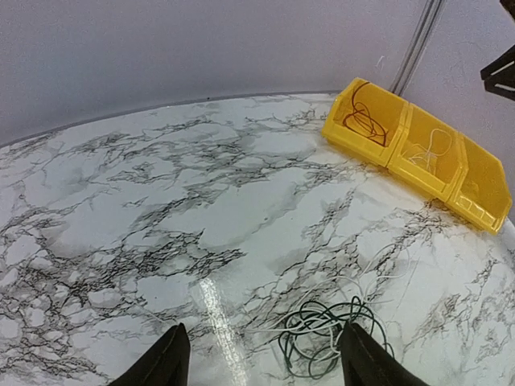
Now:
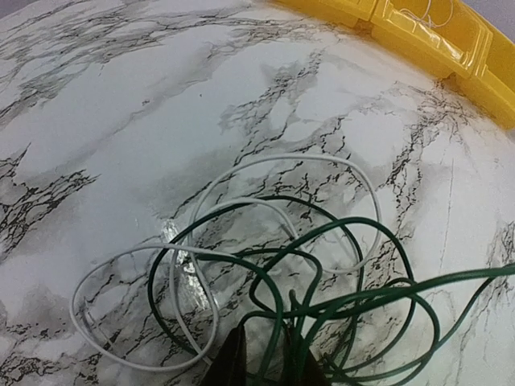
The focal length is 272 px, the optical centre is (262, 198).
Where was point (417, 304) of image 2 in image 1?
[379, 324]
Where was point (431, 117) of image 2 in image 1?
[413, 231]
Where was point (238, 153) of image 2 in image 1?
[308, 251]
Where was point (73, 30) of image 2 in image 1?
[209, 152]
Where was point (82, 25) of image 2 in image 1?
[214, 148]
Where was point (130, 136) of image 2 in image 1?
[260, 236]
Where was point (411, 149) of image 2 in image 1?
[392, 252]
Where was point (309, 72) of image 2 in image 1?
[345, 206]
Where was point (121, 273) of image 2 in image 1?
[259, 294]
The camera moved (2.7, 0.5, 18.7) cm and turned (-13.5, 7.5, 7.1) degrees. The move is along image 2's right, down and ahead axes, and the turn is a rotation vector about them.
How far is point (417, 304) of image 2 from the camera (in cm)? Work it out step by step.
Match in image 1: (379, 324)
Lens distortion: too large to triangulate
Estimated depth: about 11.8 cm
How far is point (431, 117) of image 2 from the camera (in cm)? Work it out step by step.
Match in image 1: (413, 231)
Lens distortion: too large to triangulate
Estimated depth: about 19.6 cm
